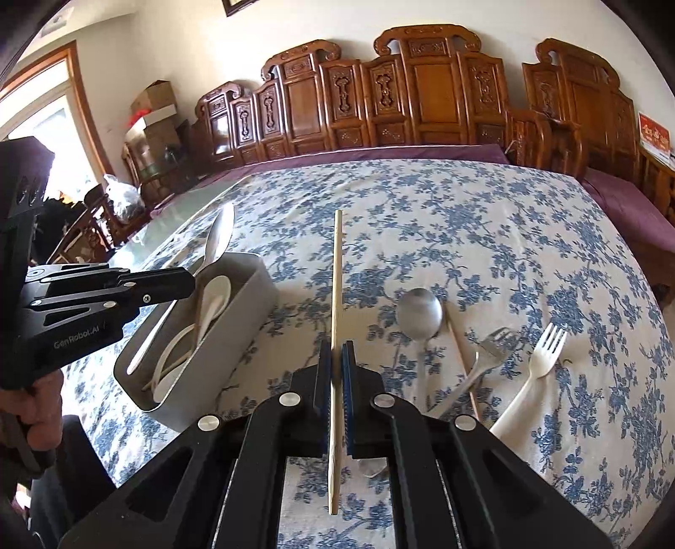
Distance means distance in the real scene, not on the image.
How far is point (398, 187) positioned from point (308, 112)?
109.3 cm

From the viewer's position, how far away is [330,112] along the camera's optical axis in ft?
3.772

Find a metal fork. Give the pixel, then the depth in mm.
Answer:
(485, 358), 177 mm

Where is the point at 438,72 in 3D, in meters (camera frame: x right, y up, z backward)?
(0.468, 0.977, -0.823)

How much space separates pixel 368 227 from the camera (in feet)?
1.221

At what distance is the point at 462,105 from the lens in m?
0.867

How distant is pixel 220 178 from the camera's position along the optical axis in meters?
1.455

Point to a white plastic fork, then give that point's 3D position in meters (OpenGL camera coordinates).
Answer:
[540,363], at (0.174, -0.067, -0.163)

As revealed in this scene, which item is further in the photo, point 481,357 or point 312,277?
point 312,277

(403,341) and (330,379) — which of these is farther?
(403,341)

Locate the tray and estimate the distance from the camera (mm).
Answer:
(248, 312), 254 mm

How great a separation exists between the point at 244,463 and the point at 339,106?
143.7 cm

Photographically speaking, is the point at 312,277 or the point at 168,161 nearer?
the point at 312,277

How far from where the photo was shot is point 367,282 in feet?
0.952

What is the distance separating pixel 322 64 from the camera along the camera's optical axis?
39.57 inches

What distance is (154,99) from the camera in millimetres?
1283

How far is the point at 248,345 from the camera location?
0.850 ft

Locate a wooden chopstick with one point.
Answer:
(337, 270)

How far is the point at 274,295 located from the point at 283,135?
1.385 m

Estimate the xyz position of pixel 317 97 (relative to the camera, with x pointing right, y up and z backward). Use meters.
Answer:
(-0.100, 1.002, -1.129)

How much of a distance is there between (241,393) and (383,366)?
134 millimetres
